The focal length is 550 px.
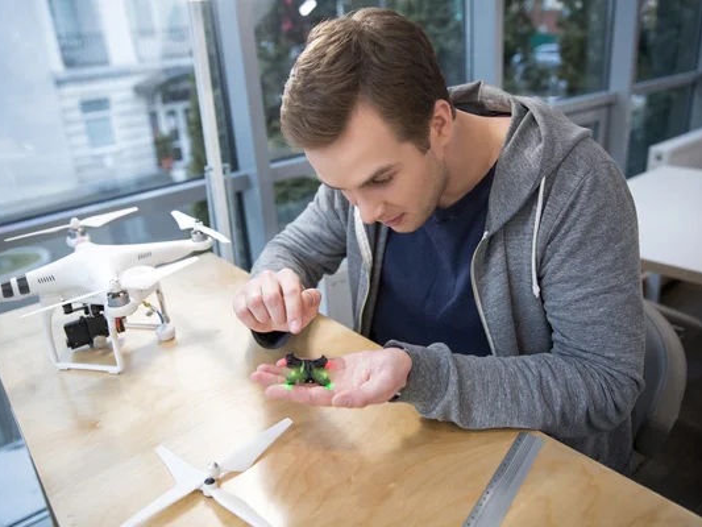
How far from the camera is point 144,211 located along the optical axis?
1803 mm

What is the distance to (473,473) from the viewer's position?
74cm

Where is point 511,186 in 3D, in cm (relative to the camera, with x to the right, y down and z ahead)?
(27, -13, 94)

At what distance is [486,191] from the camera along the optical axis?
103cm

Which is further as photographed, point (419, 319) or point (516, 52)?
point (516, 52)

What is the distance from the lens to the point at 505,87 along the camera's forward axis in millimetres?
2937

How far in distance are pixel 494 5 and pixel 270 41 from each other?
116cm

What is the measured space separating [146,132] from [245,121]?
0.33 meters

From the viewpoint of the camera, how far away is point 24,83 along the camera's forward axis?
158 cm

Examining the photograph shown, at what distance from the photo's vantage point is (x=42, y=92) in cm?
161

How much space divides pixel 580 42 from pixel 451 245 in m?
2.80

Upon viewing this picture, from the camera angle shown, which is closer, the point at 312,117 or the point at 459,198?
the point at 312,117

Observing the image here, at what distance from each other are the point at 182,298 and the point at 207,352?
0.91 ft

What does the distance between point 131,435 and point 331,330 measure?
16.6 inches

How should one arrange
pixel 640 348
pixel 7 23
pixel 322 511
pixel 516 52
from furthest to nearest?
pixel 516 52, pixel 7 23, pixel 640 348, pixel 322 511

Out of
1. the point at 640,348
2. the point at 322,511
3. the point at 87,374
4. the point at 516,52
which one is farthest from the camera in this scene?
the point at 516,52

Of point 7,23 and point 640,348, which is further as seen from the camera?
point 7,23

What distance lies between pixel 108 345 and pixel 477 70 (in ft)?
7.35

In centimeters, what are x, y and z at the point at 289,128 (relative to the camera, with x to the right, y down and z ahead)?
(-10, -21, 85)

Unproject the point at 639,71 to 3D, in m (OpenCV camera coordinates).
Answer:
(1.85, -1.23, 3.56)

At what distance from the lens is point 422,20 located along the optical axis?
2.52 metres

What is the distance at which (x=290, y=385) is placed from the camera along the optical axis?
83 centimetres

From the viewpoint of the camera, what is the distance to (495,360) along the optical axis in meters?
0.87
